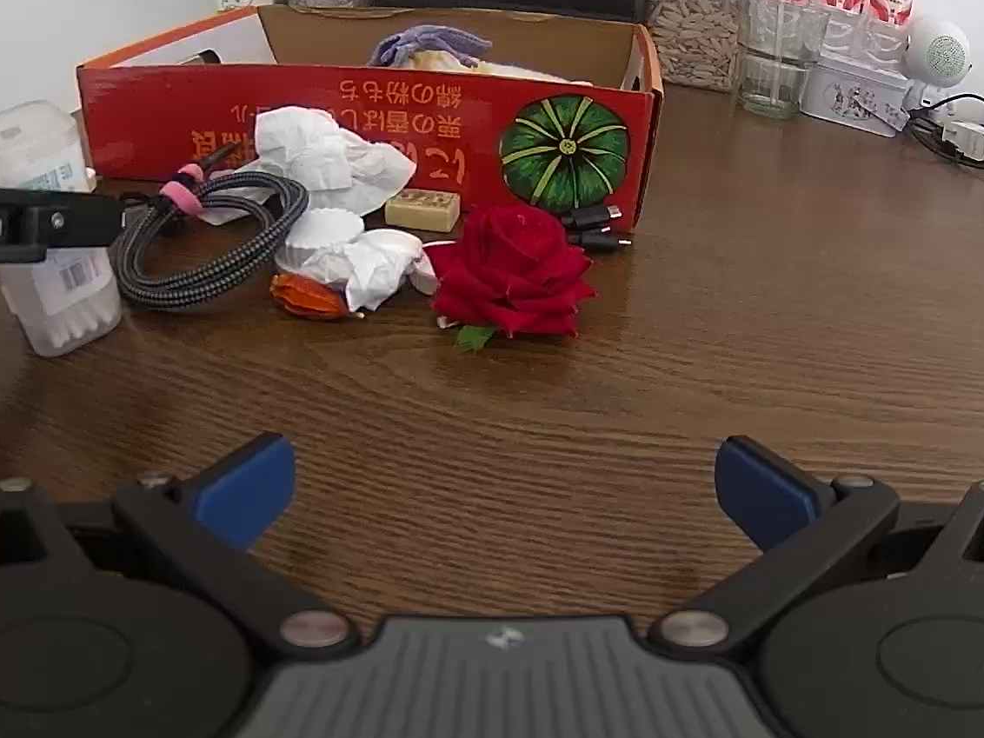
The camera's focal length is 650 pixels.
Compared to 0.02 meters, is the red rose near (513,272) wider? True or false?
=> True.
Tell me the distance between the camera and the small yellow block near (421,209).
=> 0.292 meters.
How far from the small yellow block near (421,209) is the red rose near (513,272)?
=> 0.089 meters.
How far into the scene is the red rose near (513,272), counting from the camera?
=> 0.220 meters.
